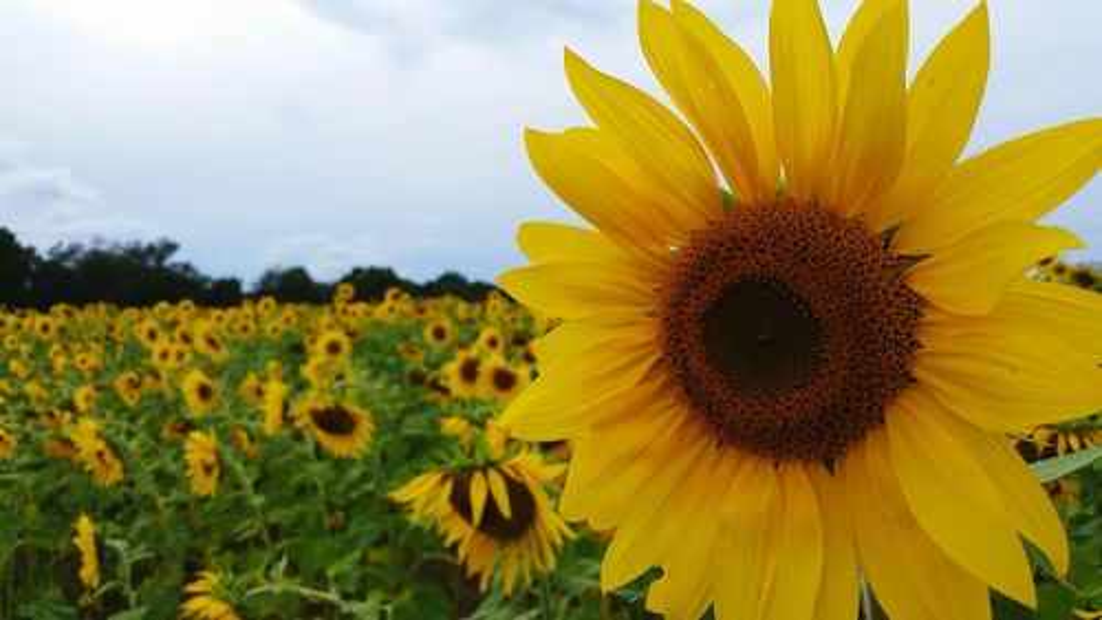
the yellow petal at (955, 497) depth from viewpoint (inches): 21.5
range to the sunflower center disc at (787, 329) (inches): 23.2
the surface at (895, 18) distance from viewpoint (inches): 21.4
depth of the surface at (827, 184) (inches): 22.5
